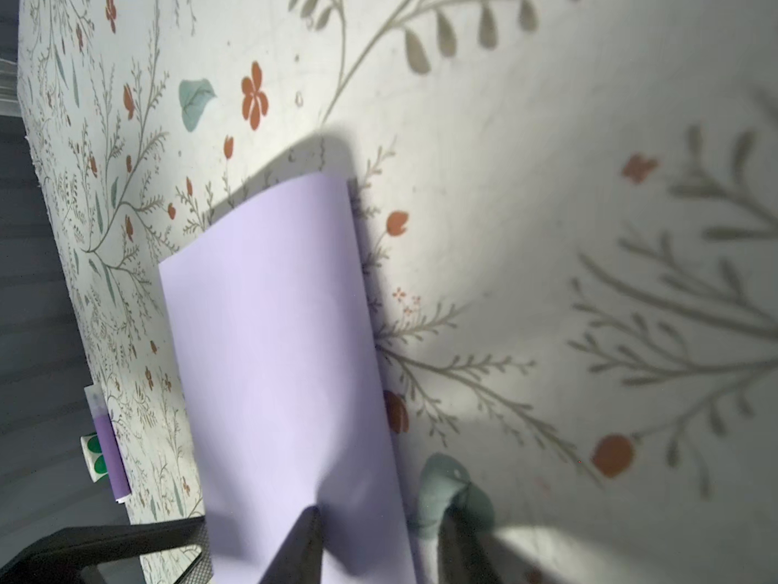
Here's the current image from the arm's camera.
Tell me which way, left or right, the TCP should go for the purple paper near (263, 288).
left

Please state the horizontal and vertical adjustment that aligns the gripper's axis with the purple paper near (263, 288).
3.5 cm left, 4.8 cm up

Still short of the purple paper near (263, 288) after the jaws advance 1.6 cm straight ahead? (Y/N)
Y

